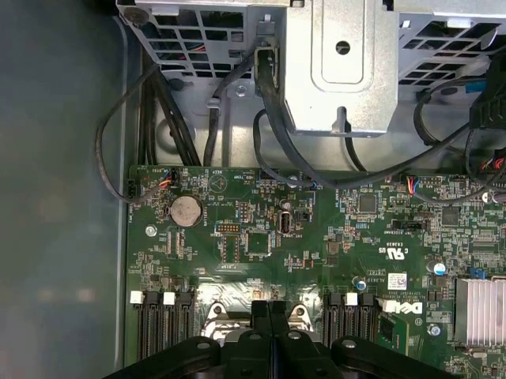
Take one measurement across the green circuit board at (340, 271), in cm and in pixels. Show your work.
Real span ≈ 23.5 cm
Opposite edges: (125, 263), (469, 277)
Span in the image = √((469 - 125)² + (277 - 263)²) = 344 px
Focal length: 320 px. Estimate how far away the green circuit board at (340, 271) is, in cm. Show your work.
Depth = focal length · real span / span in the image = 320 · 23.5 / 344 = 21.9 cm
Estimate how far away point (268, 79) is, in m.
0.144
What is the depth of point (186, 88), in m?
0.229
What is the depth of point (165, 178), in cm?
19.2
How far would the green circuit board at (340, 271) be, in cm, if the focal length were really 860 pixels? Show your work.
Depth = focal length · real span / span in the image = 860 · 23.5 / 344 = 58.8 cm
